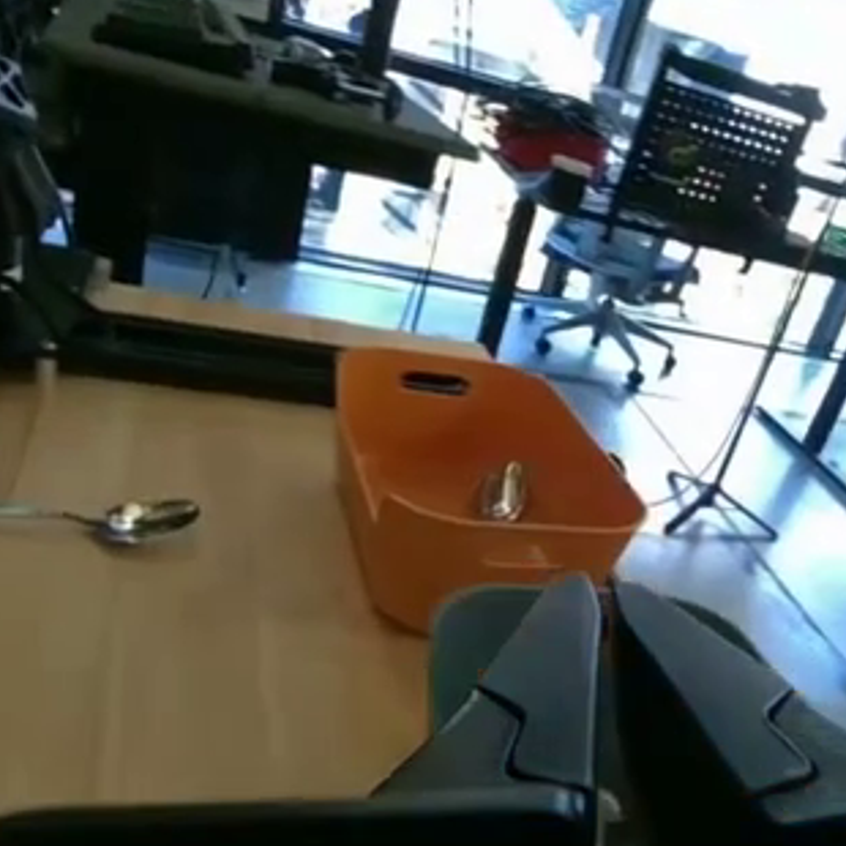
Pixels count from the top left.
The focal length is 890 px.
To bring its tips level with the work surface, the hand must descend 0.228 metres.
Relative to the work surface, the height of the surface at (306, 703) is 0.000 metres.
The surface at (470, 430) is 0.028 metres above the work surface.
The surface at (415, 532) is 0.062 metres above the work surface.
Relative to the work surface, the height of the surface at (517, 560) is 0.056 metres.
